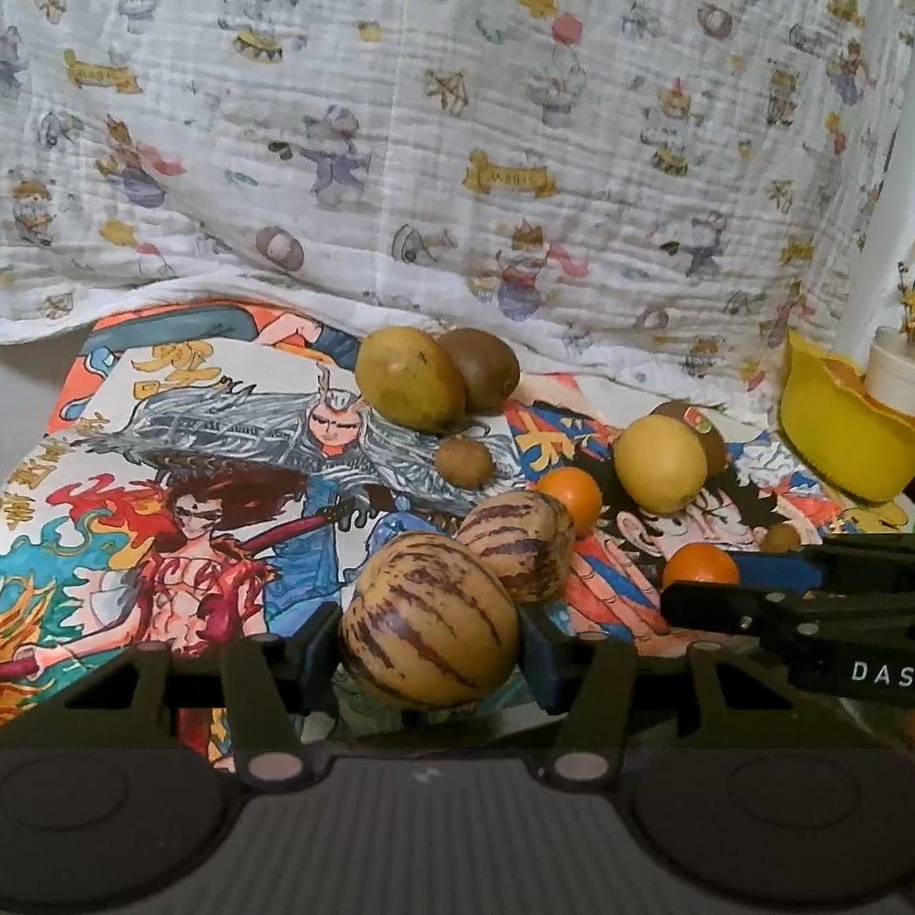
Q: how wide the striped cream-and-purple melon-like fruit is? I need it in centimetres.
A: 4.6 centimeters.
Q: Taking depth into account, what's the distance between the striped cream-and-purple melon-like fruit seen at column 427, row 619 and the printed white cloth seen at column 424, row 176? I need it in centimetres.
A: 31.5 centimeters.
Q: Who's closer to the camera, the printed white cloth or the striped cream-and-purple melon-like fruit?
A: The striped cream-and-purple melon-like fruit.
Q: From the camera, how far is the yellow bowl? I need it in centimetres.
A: 36.8 centimeters.
